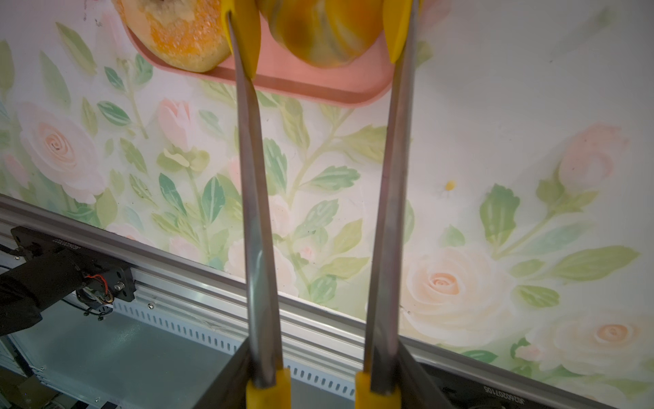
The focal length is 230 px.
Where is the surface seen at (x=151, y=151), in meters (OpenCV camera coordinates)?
(-0.175, -0.060, 0.236)

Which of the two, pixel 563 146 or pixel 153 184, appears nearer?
pixel 563 146

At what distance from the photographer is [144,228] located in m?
0.287

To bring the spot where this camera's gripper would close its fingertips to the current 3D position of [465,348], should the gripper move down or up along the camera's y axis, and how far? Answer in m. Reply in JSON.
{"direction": "down", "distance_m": 0.088}

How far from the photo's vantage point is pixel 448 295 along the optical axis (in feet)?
0.750

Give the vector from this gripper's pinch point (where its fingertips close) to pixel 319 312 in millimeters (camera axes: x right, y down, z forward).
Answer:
(-3, 62, 187)

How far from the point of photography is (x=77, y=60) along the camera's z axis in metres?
0.212

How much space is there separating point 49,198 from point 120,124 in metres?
0.183

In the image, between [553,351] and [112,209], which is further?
[112,209]

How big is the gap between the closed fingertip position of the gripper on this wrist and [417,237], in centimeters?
14.8

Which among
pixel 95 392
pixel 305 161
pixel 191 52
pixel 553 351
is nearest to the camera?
pixel 191 52

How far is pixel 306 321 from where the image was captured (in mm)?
290

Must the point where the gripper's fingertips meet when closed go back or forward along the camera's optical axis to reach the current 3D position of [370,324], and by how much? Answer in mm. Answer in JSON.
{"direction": "back", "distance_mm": 21}

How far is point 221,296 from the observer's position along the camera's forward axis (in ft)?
1.019

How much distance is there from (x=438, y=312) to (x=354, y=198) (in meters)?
0.146

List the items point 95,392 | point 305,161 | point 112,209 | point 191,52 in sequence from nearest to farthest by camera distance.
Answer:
point 191,52
point 305,161
point 112,209
point 95,392

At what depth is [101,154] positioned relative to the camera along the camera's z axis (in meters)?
0.252

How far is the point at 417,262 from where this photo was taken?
22.1 centimetres

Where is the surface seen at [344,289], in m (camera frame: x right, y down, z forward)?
(0.026, 0.079, 0.256)

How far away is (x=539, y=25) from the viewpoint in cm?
13.8

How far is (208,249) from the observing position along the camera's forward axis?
0.278m

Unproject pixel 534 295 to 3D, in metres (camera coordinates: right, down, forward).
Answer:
(0.195, 0.069, 0.208)

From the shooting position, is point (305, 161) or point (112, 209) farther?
point (112, 209)

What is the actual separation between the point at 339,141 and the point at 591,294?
0.813 ft

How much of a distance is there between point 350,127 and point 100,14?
0.737ft

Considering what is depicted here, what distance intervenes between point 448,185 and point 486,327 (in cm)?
15.2

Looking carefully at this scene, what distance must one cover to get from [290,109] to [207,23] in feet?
0.234
